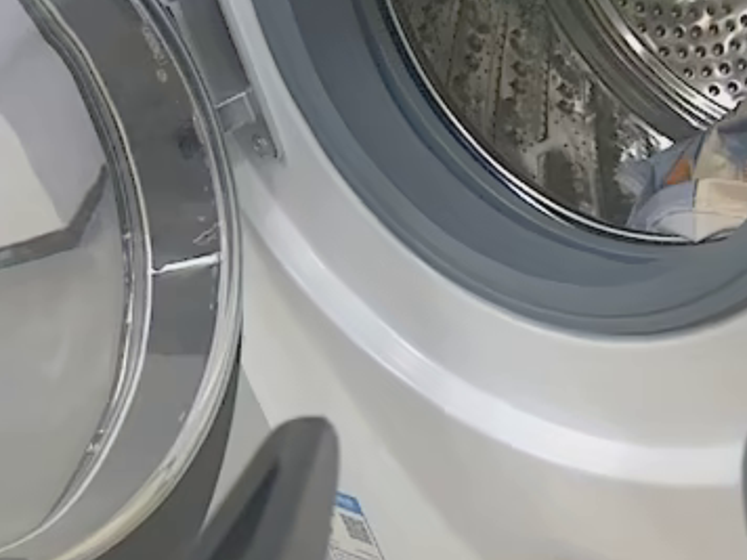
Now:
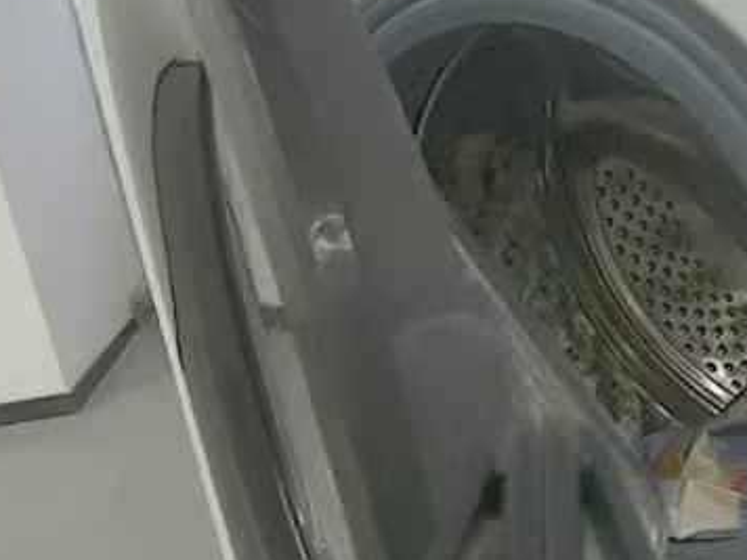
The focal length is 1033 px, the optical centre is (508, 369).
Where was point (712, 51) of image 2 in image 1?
out of view
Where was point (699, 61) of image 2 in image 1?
out of view
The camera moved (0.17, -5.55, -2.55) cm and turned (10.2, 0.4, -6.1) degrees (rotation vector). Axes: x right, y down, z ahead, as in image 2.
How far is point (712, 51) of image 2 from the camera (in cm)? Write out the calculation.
Match in image 1: out of view, so can't triangulate
Estimated depth ~ 38.1 cm
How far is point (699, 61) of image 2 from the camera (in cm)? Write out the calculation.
Match in image 1: out of view, so can't triangulate
Estimated depth ~ 38.6 cm
